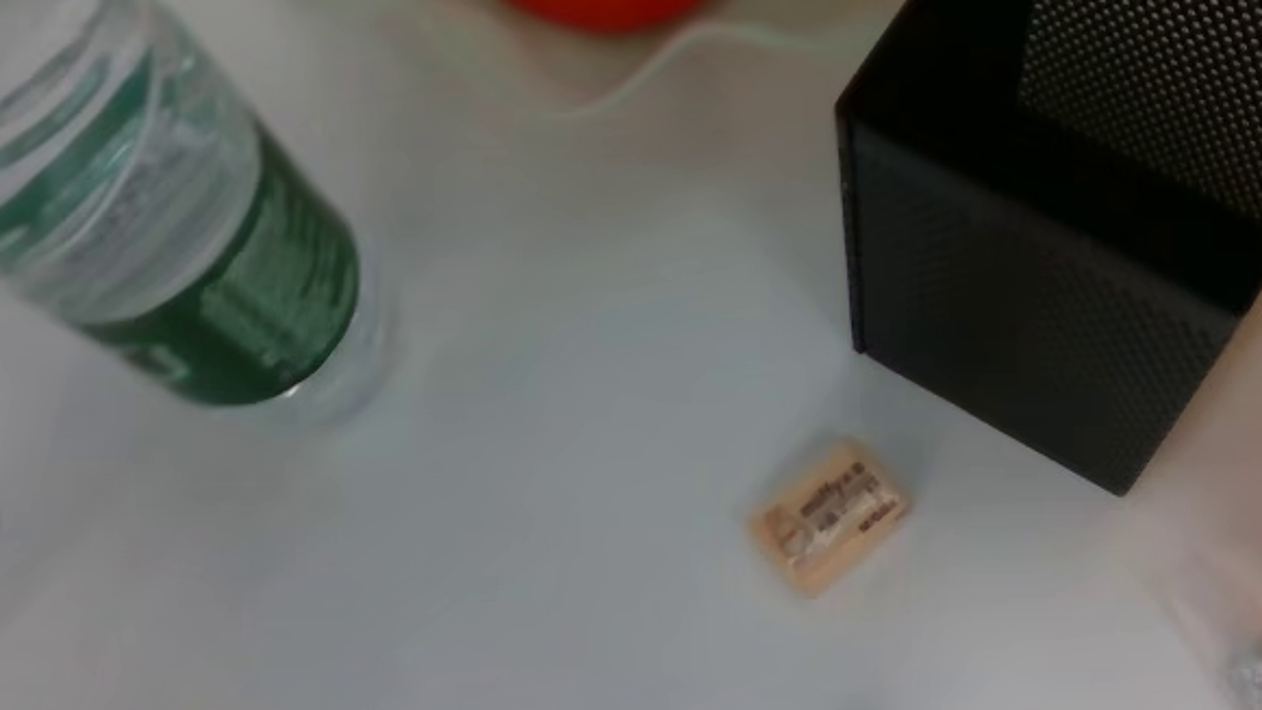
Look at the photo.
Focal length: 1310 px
Measured across, the beige eraser at (x=841, y=506) comes to 0.023 m.
The vector from the bottle at (x=103, y=174) to the beige eraser at (x=841, y=506) has a length of 0.166 m.
From the viewpoint of this photo, the beige eraser at (x=841, y=506) is 0.299 m away.
The object referred to as the beige eraser at (x=841, y=506) is roughly 0.033 m long.
